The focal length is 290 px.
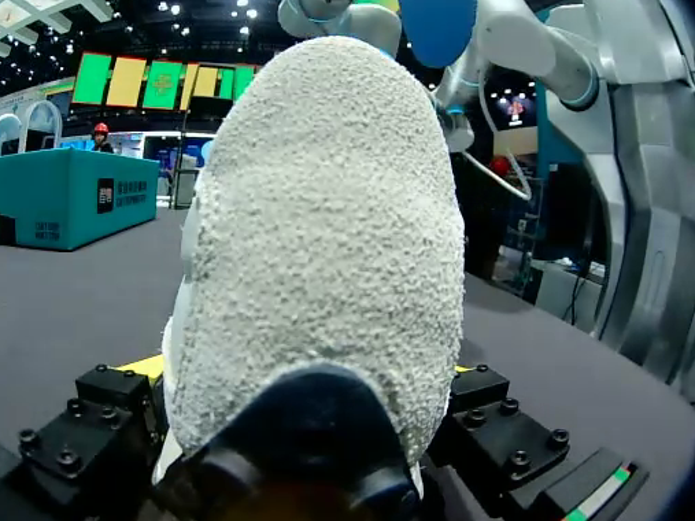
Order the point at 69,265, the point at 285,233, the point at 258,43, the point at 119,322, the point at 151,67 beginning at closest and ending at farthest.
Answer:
the point at 285,233 → the point at 119,322 → the point at 69,265 → the point at 151,67 → the point at 258,43

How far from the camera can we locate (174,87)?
3889 millimetres

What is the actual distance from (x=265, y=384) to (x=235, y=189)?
36 millimetres

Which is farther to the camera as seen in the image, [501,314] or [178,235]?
[178,235]

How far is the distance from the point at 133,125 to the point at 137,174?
17.571 ft

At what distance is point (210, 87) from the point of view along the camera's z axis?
2.386 meters

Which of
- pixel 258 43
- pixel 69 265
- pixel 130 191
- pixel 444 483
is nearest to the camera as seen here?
pixel 444 483

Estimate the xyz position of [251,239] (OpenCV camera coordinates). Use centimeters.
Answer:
(-1.7, -0.4, 4.9)

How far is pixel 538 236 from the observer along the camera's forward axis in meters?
1.704

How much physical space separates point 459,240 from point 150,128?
227.85 inches

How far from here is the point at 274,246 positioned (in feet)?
0.162

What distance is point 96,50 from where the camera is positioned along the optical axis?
2.737 metres

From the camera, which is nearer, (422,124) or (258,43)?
(422,124)

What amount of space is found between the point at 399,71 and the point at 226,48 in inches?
238.30

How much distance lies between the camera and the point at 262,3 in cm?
332.4

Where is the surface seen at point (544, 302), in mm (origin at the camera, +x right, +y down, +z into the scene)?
(810, 171, 972)

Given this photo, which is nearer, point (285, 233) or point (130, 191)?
point (285, 233)

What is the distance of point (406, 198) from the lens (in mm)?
56

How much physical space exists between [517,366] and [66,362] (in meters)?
0.292

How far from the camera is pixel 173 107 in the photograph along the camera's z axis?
3.983 m

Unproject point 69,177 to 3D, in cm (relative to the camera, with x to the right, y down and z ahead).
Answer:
(-34.4, -10.4, 22.6)

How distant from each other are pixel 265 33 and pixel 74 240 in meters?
5.772

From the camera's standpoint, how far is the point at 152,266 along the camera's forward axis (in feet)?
0.887
